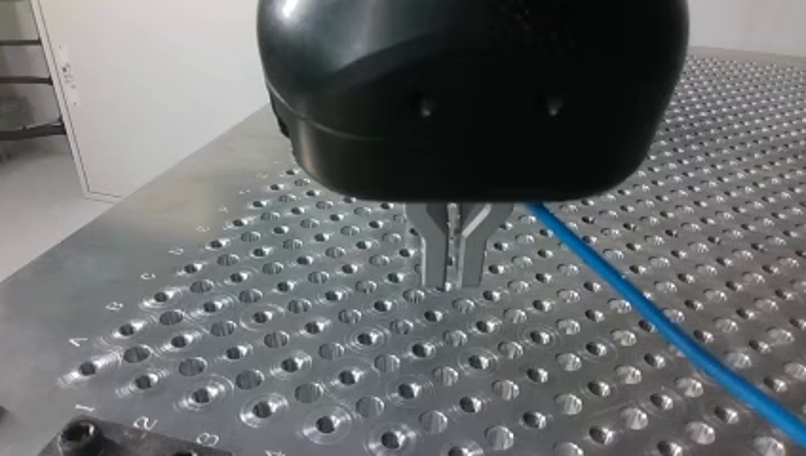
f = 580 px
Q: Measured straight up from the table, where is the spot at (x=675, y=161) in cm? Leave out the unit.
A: 0.0
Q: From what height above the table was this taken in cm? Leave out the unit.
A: 13.8
